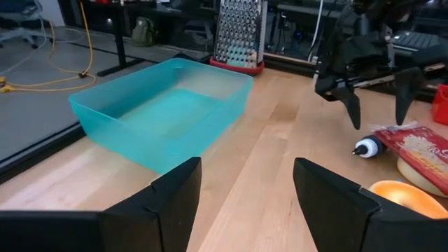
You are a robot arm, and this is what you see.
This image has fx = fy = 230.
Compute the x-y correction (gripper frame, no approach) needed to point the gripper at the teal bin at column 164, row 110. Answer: 0.127 m left and 0.060 m down
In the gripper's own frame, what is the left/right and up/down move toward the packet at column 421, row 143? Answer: 0.284 m right and 0.083 m down
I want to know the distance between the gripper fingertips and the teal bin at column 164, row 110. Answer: roughly 0.345 m
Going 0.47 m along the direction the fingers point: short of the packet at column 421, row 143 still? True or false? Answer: false
